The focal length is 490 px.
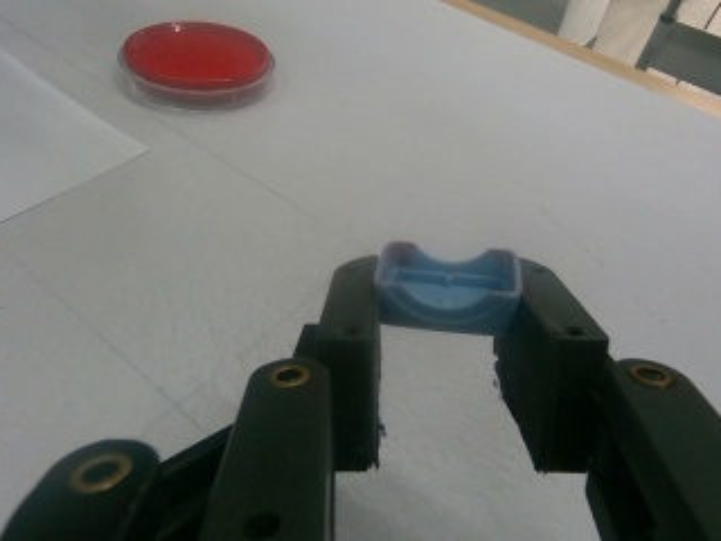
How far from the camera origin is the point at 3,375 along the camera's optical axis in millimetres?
148

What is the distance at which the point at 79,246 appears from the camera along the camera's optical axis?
18.6 cm

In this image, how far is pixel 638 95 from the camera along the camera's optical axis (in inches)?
13.59

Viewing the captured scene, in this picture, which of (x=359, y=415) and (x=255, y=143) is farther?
(x=255, y=143)

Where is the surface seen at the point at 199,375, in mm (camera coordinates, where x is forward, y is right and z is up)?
(155, -50, -32)

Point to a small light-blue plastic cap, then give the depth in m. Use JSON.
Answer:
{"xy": [449, 291], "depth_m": 0.091}

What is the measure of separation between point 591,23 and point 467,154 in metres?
1.983

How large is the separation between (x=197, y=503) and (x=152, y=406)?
91 millimetres

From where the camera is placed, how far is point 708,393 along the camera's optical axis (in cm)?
17.1

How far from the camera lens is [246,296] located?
0.179 meters

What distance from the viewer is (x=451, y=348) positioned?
0.567ft

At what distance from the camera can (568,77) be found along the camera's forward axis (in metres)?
0.349

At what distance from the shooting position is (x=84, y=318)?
0.541 feet

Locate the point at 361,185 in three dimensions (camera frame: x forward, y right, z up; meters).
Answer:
(0.231, 0.001, 0.040)

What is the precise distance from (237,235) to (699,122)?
0.331 m

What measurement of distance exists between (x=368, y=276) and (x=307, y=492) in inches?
2.09

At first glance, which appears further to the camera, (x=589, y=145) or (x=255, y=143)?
(x=589, y=145)

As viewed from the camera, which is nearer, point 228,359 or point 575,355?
point 575,355
